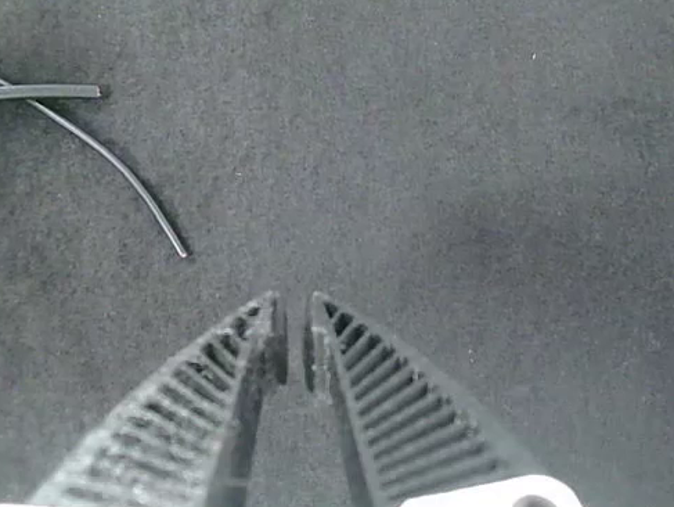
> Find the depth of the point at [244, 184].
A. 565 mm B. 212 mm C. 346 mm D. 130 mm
B
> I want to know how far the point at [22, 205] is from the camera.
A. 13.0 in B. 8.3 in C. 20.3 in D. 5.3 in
B
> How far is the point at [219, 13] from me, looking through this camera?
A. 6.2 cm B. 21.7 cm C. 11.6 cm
B
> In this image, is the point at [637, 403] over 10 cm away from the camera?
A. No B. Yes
B
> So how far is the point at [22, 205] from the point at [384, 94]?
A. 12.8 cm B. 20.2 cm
A
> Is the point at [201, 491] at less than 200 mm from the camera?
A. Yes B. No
A
